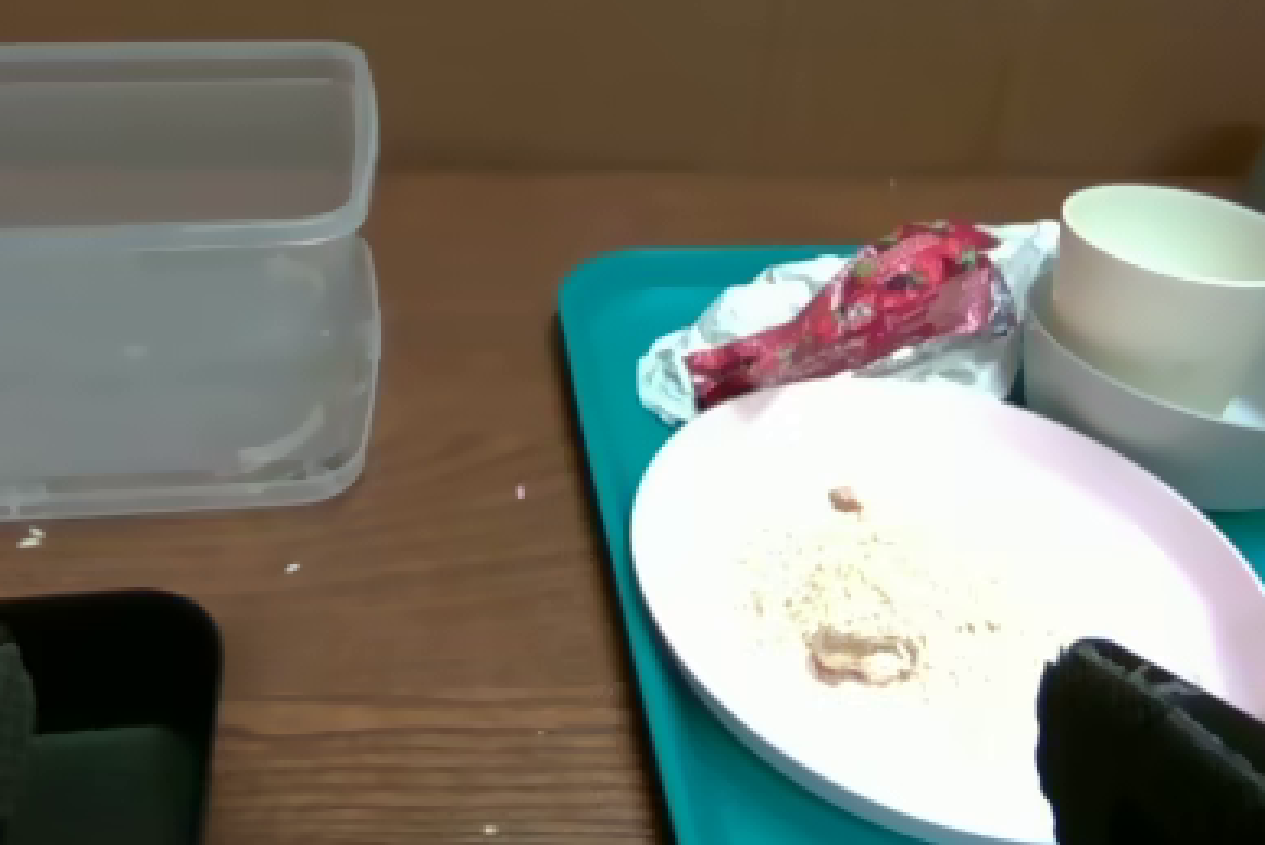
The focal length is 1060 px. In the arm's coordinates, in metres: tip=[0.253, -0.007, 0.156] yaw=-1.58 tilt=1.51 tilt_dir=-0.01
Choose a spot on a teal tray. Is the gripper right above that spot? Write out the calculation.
Teal tray: at (767, 836)
Where the gripper would land: below the image
Offset right in the image ≈ 0.065 m
Offset up in the image ≈ 0.098 m
Image right, in the arm's axes = (cos(yaw), sin(yaw)) = (cos(-1.58), sin(-1.58)) = (-0.009, -1.000)
Image up, in the arm's axes = (-sin(yaw), cos(yaw)) = (1.000, -0.009)
Move = offset right × image right + offset up × image up = 0.065 × (-0.009, -1.000) + 0.098 × (1.000, -0.009) = (0.097, -0.066) m
New position = tip + move = (0.253, -0.007) + (0.097, -0.066) = (0.350, -0.073) m
Length of the move = √(0.097² + (-0.066)²) = 0.117 m
Lined up (within 0.02 m)? 0.117 ≥ 0.02, so no
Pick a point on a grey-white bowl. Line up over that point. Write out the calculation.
Grey-white bowl: at (1243, 455)
Where the gripper would land: below the image
Offset right in the image ≈ 0.240 m
Offset up in the image ≈ 0.216 m
Image right, in the arm's axes = (cos(yaw), sin(yaw)) = (cos(-1.58), sin(-1.58)) = (-0.009, -1.000)
Image up, in the arm's axes = (-sin(yaw), cos(yaw)) = (1.000, -0.009)
Move = offset right × image right + offset up × image up = 0.240 × (-0.009, -1.000) + 0.216 × (1.000, -0.009) = (0.214, -0.242) m
New position = tip + move = (0.253, -0.007) + (0.214, -0.242) = (0.467, -0.249) m
Length of the move = √(0.214² + (-0.242)²) = 0.323 m
Lined up to begin with (within 0.02 m)? 0.323 ≥ 0.02, so no
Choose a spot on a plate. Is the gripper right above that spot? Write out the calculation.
Plate: at (953, 464)
Where the gripper would land: below the image
Offset right in the image ≈ 0.153 m
Offset up in the image ≈ 0.232 m
Image right, in the arm's axes = (cos(yaw), sin(yaw)) = (cos(-1.58), sin(-1.58)) = (-0.009, -1.000)
Image up, in the arm's axes = (-sin(yaw), cos(yaw)) = (1.000, -0.009)
Move = offset right × image right + offset up × image up = 0.153 × (-0.009, -1.000) + 0.232 × (1.000, -0.009) = (0.231, -0.155) m
New position = tip + move = (0.253, -0.007) + (0.231, -0.155) = (0.484, -0.162) m
Length of the move = √(0.231² + (-0.155)²) = 0.278 m
Lined up (within 0.02 m)? 0.278 ≥ 0.02, so no
